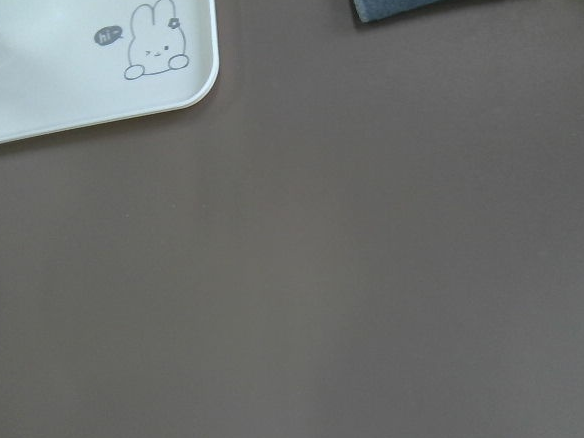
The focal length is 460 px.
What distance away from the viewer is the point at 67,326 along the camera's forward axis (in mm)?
378

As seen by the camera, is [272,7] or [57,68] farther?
[57,68]

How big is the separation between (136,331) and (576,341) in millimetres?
304

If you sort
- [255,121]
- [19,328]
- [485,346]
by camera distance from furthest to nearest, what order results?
[19,328] → [255,121] → [485,346]

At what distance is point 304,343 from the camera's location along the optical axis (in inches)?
12.70

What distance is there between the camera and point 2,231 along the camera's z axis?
0.405 meters

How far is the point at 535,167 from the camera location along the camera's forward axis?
29.2 centimetres

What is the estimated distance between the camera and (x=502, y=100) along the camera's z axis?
30.0 centimetres

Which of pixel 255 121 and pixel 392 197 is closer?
pixel 392 197

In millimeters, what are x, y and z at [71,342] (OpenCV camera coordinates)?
(-180, 101, 375)

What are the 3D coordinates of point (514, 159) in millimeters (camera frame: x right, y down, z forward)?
(142, -38, 295)

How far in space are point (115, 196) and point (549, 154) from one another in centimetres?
31.7

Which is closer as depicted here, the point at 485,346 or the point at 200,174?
the point at 485,346

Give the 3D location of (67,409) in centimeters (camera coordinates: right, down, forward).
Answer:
(-18.1, 15.4, 37.0)

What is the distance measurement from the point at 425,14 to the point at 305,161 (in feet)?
0.423

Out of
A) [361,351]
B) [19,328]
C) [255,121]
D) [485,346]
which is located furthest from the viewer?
[19,328]

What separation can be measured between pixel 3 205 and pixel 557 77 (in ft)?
1.457

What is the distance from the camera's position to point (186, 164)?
0.360 m

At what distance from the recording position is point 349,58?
0.331m

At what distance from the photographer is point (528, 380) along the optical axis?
28.1 cm

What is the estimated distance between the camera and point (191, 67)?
1.182ft

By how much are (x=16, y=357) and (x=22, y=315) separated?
3.6 centimetres

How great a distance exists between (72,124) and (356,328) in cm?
28.1
